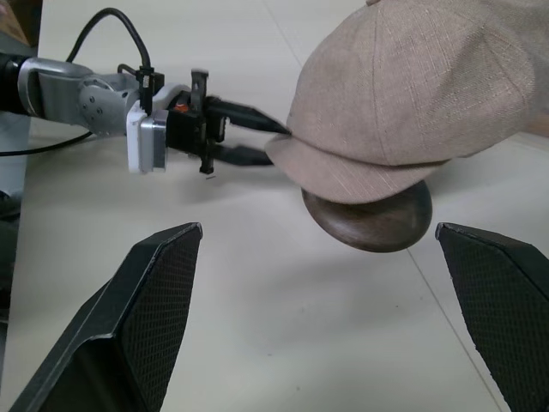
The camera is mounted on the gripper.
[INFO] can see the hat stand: 1.
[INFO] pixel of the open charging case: No open charging case in this image.
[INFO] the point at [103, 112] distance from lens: 302 mm.
